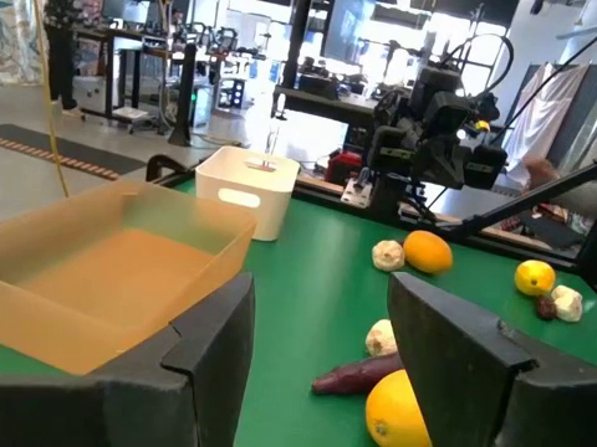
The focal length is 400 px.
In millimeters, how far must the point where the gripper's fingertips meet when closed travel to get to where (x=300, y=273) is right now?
411

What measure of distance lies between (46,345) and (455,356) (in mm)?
314

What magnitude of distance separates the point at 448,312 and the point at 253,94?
487.5 cm

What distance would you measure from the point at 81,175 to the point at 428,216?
2984 millimetres

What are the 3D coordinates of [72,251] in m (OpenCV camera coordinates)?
(-0.251, 0.031, 0.437)

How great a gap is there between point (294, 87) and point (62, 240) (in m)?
1.171

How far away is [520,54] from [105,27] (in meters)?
4.706

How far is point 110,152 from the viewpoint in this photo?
3719 millimetres

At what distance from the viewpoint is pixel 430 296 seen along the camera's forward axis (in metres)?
0.089

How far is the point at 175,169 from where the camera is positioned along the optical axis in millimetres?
736

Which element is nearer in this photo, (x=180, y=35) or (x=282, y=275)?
(x=282, y=275)

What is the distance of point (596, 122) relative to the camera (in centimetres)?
427.6

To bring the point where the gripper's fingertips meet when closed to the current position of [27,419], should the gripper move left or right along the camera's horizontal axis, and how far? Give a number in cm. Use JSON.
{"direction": "left", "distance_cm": 3.0}

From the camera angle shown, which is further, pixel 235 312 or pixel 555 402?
pixel 235 312

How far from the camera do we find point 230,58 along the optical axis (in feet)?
14.654

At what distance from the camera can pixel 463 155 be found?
0.562 m

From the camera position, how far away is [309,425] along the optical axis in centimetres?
30.3

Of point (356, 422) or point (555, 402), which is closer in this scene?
point (555, 402)

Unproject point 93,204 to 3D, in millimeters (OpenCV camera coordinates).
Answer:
(-239, -22, 461)

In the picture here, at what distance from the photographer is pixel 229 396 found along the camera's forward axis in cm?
7.9

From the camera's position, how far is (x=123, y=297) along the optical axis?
0.393m

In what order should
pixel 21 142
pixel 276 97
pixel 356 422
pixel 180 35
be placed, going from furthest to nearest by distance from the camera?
pixel 180 35 → pixel 21 142 → pixel 276 97 → pixel 356 422

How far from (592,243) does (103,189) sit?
775 millimetres

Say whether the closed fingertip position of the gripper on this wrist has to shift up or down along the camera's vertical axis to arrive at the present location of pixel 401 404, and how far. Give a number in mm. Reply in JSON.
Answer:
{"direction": "down", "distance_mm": 106}

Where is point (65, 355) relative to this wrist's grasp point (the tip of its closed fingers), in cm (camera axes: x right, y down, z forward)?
(-17.9, 7.8, 18.0)

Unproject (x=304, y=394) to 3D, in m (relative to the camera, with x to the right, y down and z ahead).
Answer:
(0.005, 0.141, 0.331)

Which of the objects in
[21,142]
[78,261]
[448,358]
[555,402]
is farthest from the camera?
[21,142]
